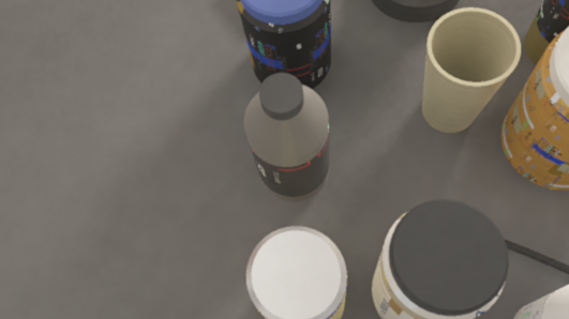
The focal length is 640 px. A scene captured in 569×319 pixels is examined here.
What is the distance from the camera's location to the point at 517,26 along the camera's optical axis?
608 mm

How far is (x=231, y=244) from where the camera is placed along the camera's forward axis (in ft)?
1.82

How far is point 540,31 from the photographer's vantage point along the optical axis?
1.831 feet

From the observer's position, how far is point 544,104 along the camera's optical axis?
45.8 centimetres

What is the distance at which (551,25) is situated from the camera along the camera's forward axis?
538 millimetres

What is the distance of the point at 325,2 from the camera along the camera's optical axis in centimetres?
49.4

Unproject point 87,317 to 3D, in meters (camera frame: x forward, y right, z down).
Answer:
(0.543, -0.168, 0.134)

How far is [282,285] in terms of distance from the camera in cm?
41.9

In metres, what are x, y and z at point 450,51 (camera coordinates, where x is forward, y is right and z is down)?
(0.537, 0.138, -0.090)

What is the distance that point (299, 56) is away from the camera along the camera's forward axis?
1.732 ft

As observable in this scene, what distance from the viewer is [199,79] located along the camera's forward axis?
24.14 inches
